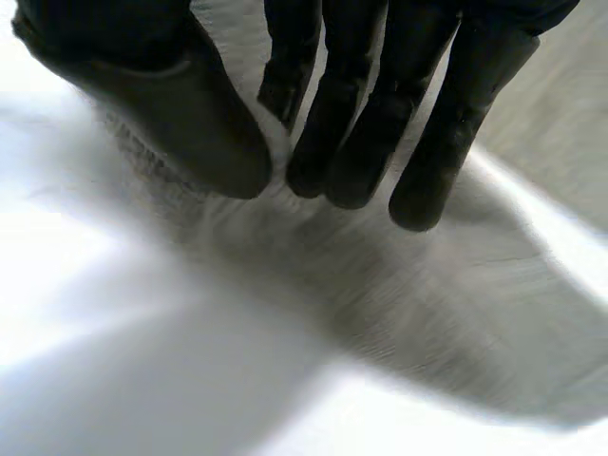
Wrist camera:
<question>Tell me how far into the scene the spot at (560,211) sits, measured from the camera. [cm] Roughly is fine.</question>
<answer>58</answer>
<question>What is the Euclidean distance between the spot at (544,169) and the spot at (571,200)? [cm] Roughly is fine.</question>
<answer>6</answer>
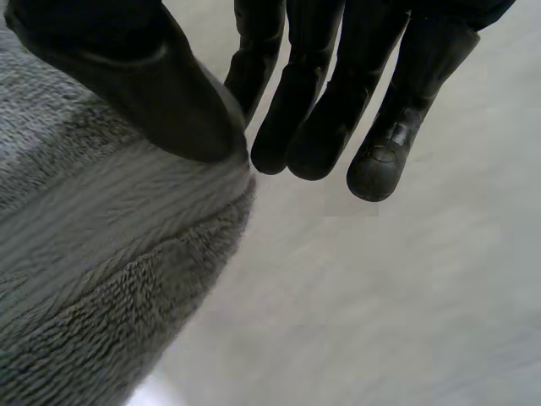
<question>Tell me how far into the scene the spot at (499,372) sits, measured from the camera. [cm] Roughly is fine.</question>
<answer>53</answer>
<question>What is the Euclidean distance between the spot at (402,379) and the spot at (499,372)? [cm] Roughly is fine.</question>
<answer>15</answer>
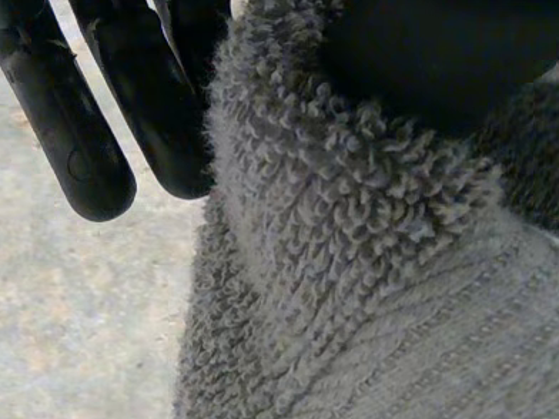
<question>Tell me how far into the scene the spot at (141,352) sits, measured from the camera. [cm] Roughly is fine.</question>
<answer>65</answer>
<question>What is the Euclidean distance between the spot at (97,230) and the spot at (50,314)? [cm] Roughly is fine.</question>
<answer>11</answer>
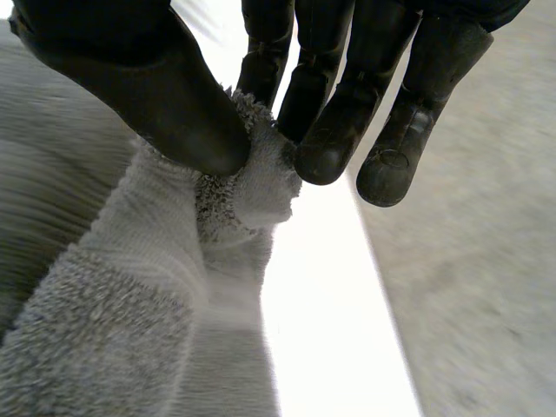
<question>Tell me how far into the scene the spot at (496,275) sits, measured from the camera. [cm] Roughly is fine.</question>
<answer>52</answer>
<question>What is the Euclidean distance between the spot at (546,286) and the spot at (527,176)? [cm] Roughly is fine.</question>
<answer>17</answer>
